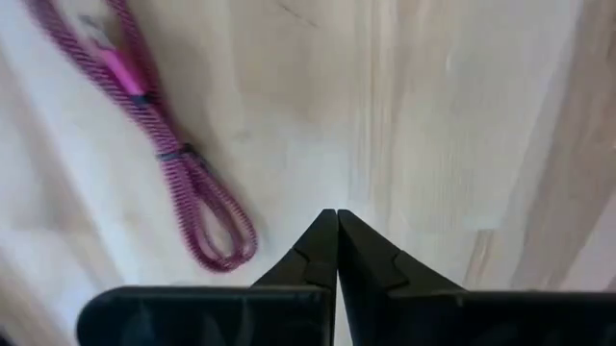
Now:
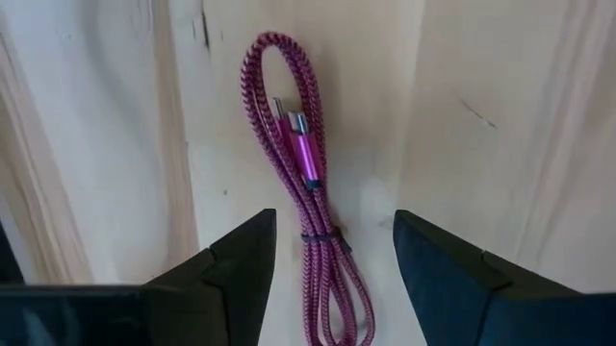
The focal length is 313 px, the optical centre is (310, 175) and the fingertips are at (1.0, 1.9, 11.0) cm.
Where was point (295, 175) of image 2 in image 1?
[121, 93]
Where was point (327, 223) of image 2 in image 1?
[174, 140]
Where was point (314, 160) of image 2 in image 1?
[136, 74]
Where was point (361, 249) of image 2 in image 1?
[224, 165]
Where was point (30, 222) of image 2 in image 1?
out of view
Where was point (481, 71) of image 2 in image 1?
out of view
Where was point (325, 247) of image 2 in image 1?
[182, 164]
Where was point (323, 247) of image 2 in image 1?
[180, 165]
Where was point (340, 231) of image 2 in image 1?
[193, 148]
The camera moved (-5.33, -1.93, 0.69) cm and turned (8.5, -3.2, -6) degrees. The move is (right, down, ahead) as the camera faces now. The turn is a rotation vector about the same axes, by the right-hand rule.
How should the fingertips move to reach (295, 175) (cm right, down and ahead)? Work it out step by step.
Match in image 1: (121, 93)
Lens distortion: small
With the camera's turn undone = (121, 93) rotated by (-8.5, 3.2, 6) degrees = (156, 126)
Parallax in x = 156 - 295 = -139 px
Pixels from centre = 156 - 310 = -154 px
Depth = (focal length * move right - pixels from centre * move ahead) / parallax = (313 * (-5.33) - (-154) * 0.69) / (-139) = (-1668.29 - (-106.26)) / (-139) = -1562.03 / (-139) = 11.2 cm
Right of the camera = (x - centre x) * depth / focal length = (295 - 310) * 11.2 / 313 = -0.5 cm
Down from the camera = (y - centre y) * depth / focal length = (175 - 175) * 11.2 / 313 = 0.0 cm
Offset = (right, down, depth) - fingertips = (-0.5, 0.0, 11.2) - (1.0, 1.9, 11.0) = (-1.5, -1.9, 0.2) cm
Would closing now pinch that exact spot? maybe
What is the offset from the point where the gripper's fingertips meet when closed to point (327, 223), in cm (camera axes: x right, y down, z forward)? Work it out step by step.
Match in image 1: (174, 140)
Lens distortion: small
With the camera's turn undone = (174, 140) rotated by (-8.5, 3.2, 6) degrees = (197, 174)
Parallax in x = 197 - 327 = -130 px
Pixels from centre = 197 - 310 = -113 px
Depth = (focal length * move right - pixels from centre * move ahead) / parallax = (313 * (-5.33) - (-113) * 0.69) / (-130) = (-1668.29 - (-77.97)) / (-130) = -1590.32 / (-130) = 12.2 cm
Right of the camera = (x - centre x) * depth / focal length = (327 - 310) * 12.2 / 313 = 0.7 cm
Down from the camera = (y - centre y) * depth / focal length = (223 - 175) * 12.2 / 313 = 1.9 cm
Offset = (right, down, depth) - fingertips = (0.7, 1.9, 12.2) - (1.0, 1.9, 11.0) = (-0.3, 0.0, 1.2) cm
Would closing now pinch that exact spot? maybe
